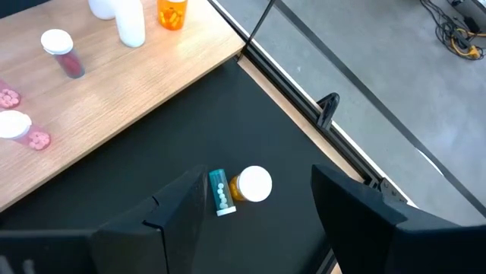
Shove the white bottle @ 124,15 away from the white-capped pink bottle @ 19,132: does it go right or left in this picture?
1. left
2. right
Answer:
2. right
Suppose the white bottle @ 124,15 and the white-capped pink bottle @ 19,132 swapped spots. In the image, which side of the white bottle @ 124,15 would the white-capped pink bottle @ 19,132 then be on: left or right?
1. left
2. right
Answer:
2. right
